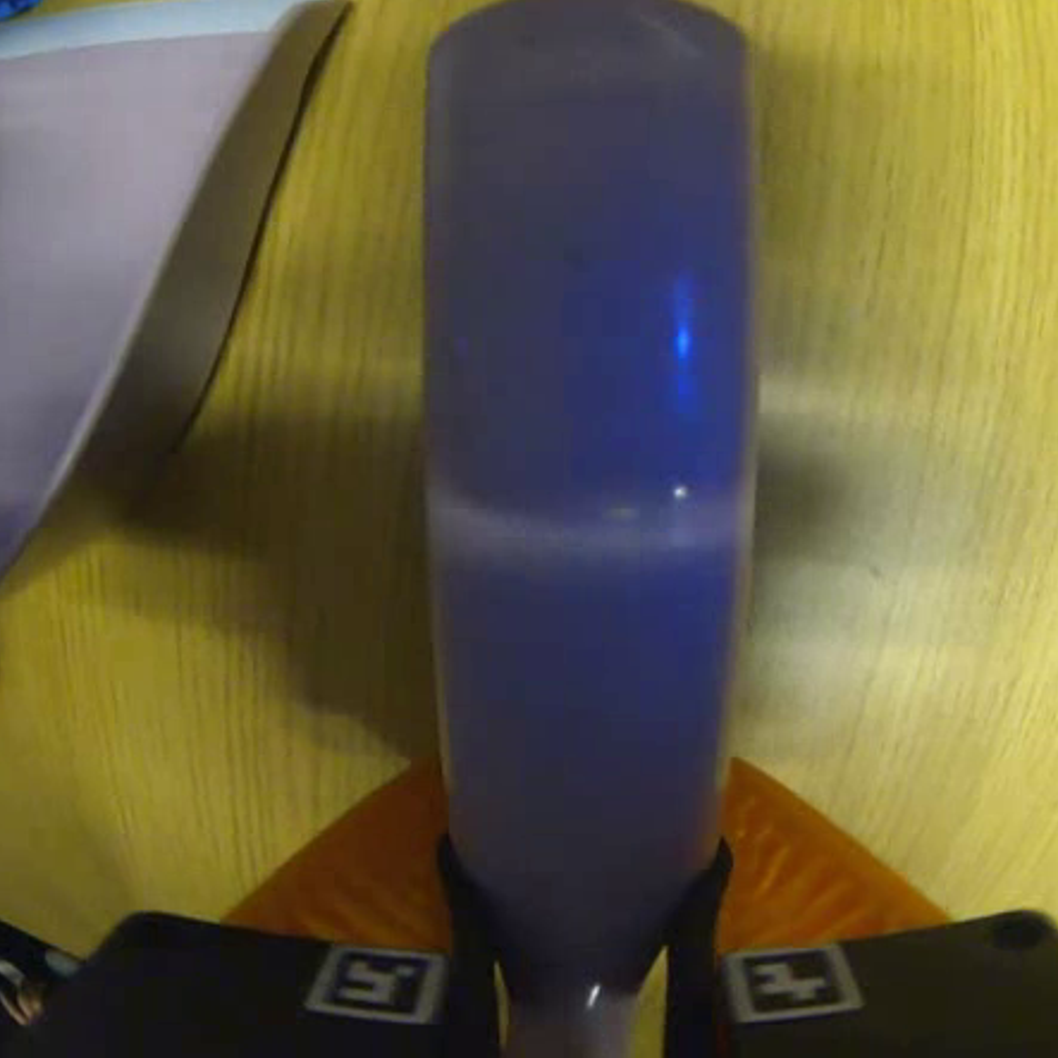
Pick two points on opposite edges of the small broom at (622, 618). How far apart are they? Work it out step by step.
Real span ≈ 3.8 cm
Opposite edges: (435, 618), (739, 618)
Apparent span = 739 - 435 = 304 px
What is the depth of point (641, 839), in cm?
8.9
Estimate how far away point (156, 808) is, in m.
0.180
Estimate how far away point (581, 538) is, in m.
0.080
